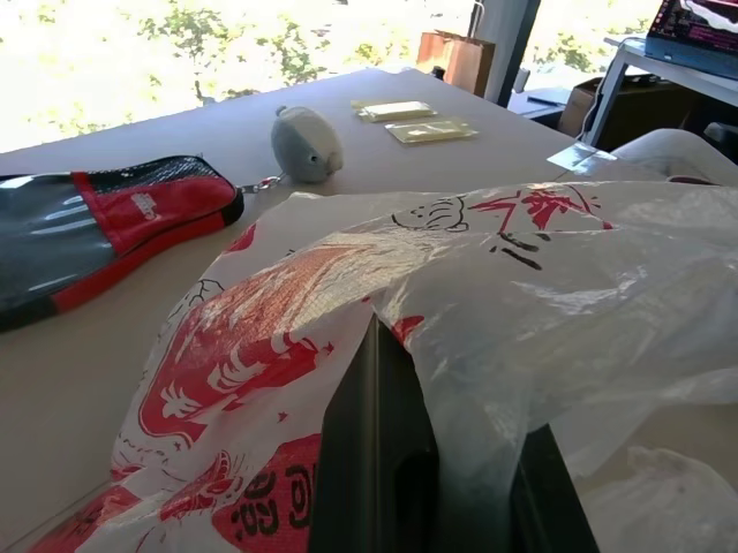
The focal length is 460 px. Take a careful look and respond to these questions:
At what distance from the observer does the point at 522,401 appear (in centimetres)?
6.5

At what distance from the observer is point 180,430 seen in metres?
0.156

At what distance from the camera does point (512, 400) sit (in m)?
0.065

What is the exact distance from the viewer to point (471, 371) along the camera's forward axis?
6.7 cm

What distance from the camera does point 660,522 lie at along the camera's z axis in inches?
9.68

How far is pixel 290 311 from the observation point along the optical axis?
0.129 meters

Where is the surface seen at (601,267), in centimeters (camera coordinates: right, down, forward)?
(4.5, -0.2, 8.9)

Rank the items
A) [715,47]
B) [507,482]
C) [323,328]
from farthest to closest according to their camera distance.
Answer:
[715,47], [323,328], [507,482]

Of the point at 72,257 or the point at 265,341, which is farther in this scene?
the point at 72,257

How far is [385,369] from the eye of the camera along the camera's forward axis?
0.224 ft

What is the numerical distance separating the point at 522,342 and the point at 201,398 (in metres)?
0.117

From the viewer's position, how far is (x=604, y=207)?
13.3 cm

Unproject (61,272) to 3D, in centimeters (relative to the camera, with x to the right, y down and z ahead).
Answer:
(-22.6, -0.4, 33.4)

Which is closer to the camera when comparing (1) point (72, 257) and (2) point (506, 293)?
(2) point (506, 293)

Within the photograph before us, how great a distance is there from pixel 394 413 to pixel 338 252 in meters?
0.081

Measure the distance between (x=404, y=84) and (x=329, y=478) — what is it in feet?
2.605

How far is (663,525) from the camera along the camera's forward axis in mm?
244

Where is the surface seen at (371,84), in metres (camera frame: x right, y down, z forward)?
(0.005, -0.316, 0.747)

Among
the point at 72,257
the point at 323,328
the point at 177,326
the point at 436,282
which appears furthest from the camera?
the point at 72,257

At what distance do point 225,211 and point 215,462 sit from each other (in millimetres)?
319

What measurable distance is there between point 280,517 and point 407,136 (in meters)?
0.569

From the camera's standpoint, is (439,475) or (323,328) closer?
(439,475)
